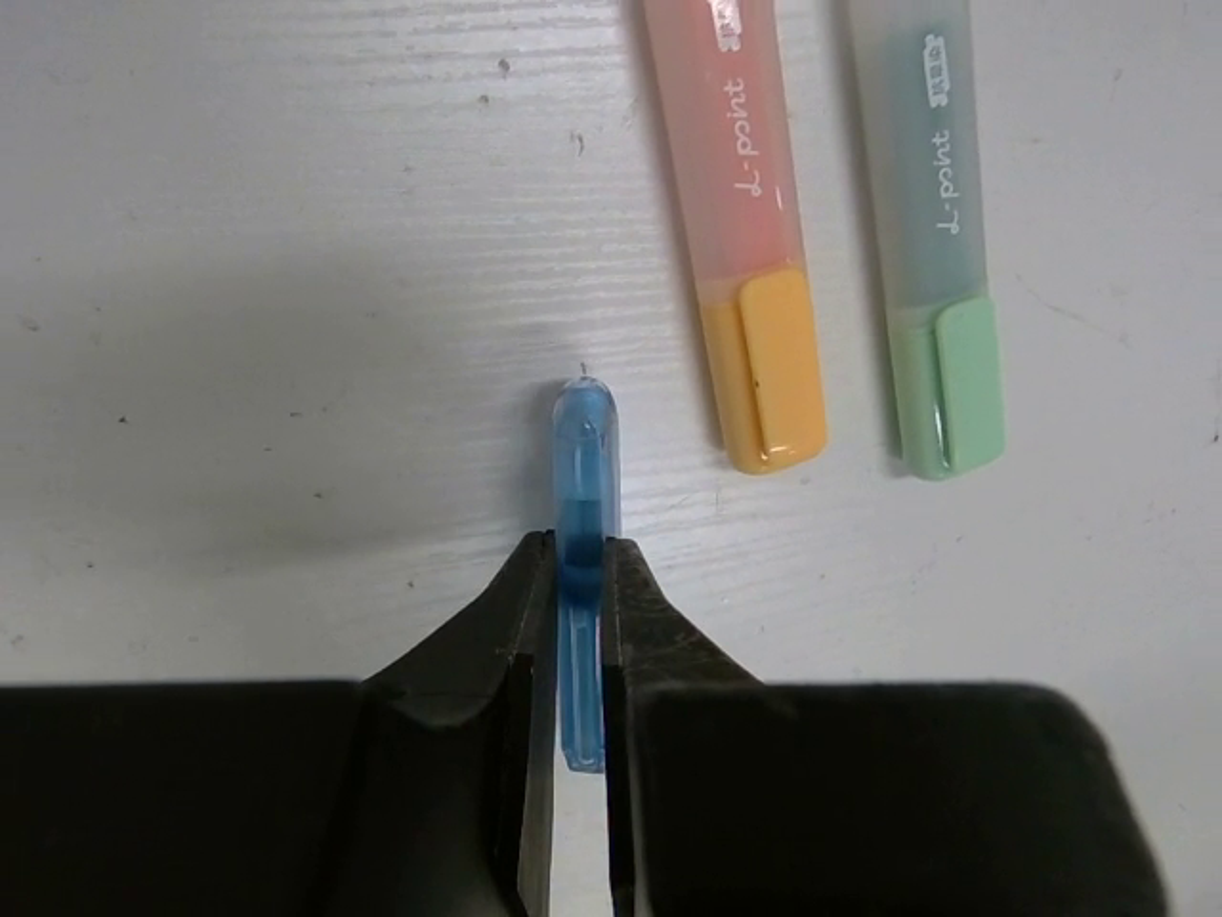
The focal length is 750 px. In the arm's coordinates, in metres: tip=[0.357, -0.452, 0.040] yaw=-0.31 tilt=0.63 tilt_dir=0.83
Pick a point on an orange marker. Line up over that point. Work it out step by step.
Orange marker: pixel (715, 46)
Going straight down, the gripper lands at: (565, 515)
Offset right in the image ≈ 0.026 m
Offset up in the image ≈ 0.091 m
Image right, in the arm's axes = (cos(yaw), sin(yaw)) = (cos(-0.31), sin(-0.31)) = (0.952, -0.305)
Image up, in the arm's axes = (-sin(yaw), cos(yaw)) = (0.305, 0.952)
Move = offset right · image right + offset up · image up = 0.026 · (0.952, -0.305) + 0.091 · (0.305, 0.952) = (0.053, 0.079) m
Target = tip + move = (0.357, -0.452) + (0.053, 0.079) = (0.410, -0.373) m
Distance to move = √(0.053² + 0.079²) = 0.095 m
Lined up already (within 0.02 m)? 0.095 ≥ 0.02, so no
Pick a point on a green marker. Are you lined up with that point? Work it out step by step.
Green marker: pixel (913, 42)
Going straight down, the gripper lands at: (565, 515)
Offset right in the image ≈ 0.068 m
Offset up in the image ≈ 0.094 m
Image right, in the arm's axes = (cos(yaw), sin(yaw)) = (cos(-0.31), sin(-0.31)) = (0.952, -0.305)
Image up, in the arm's axes = (-sin(yaw), cos(yaw)) = (0.305, 0.952)
Move = offset right · image right + offset up · image up = 0.068 · (0.952, -0.305) + 0.094 · (0.305, 0.952) = (0.093, 0.069) m
Target = tip + move = (0.357, -0.452) + (0.093, 0.069) = (0.450, -0.383) m
Distance to move = √(0.093² + 0.069²) = 0.116 m
Lined up (within 0.02 m)? 0.116 ≥ 0.02, so no
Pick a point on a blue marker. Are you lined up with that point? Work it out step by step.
Blue marker: pixel (583, 419)
Going straight down, the gripper lands at: (565, 515)
Offset right in the image ≈ 0.001 m
Offset up in the image ≈ 0.026 m
Image right, in the arm's axes = (cos(yaw), sin(yaw)) = (cos(-0.31), sin(-0.31)) = (0.952, -0.305)
Image up, in the arm's axes = (-sin(yaw), cos(yaw)) = (0.305, 0.952)
Move = offset right · image right + offset up · image up = 0.001 · (0.952, -0.305) + 0.026 · (0.305, 0.952) = (0.009, 0.024) m
Target = tip + move = (0.357, -0.452) + (0.009, 0.024) = (0.366, -0.428) m
Distance to move = √(0.009² + 0.024²) = 0.026 m
Lined up (within 0.02 m)? 0.026 ≥ 0.02, so no
